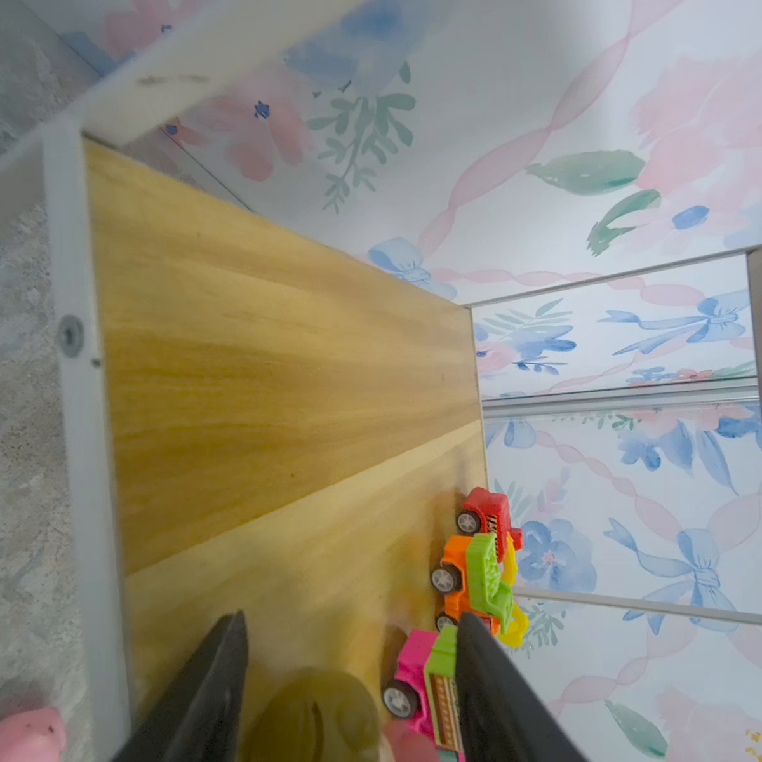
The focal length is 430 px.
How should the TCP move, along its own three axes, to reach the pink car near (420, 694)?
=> right 1.1 inches; down 3.0 inches; forward 1.2 inches
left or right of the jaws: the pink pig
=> left
